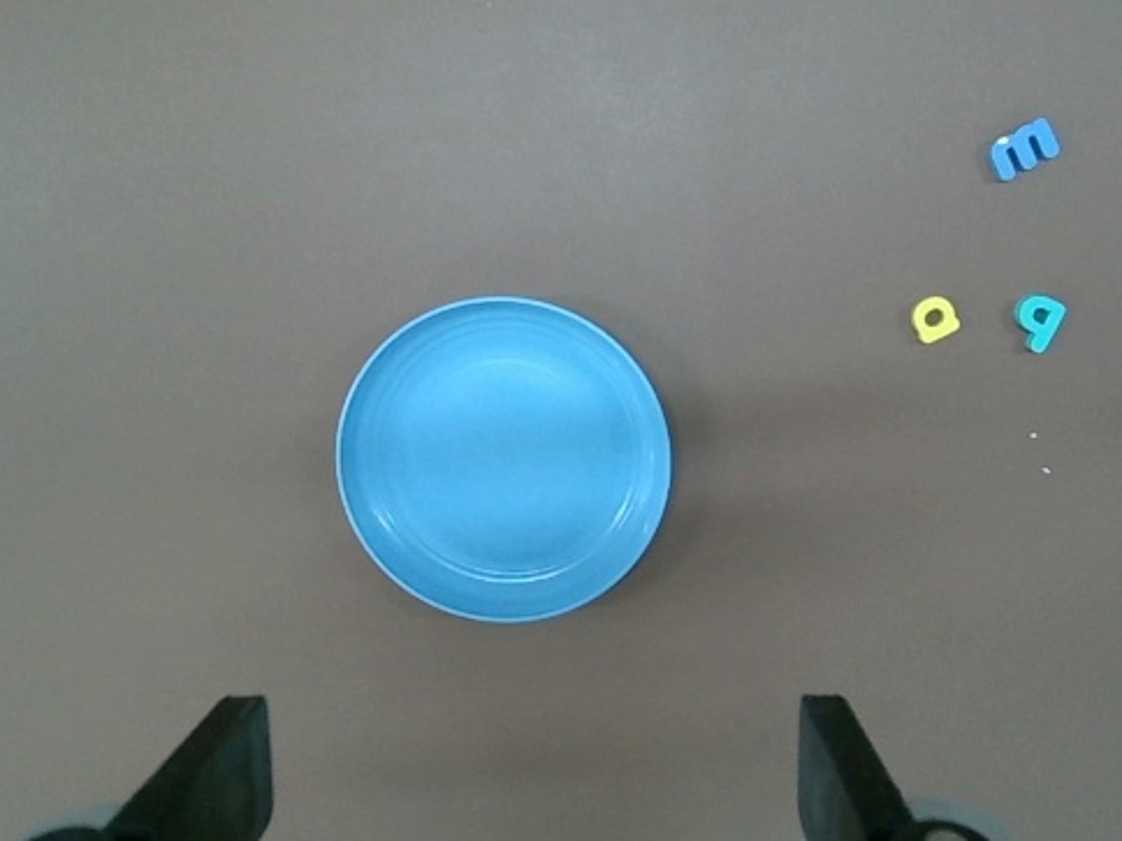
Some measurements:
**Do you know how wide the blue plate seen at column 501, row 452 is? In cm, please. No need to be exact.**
Approx. 20 centimetres.

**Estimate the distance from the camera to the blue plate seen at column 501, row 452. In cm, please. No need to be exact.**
Approx. 55 centimetres.

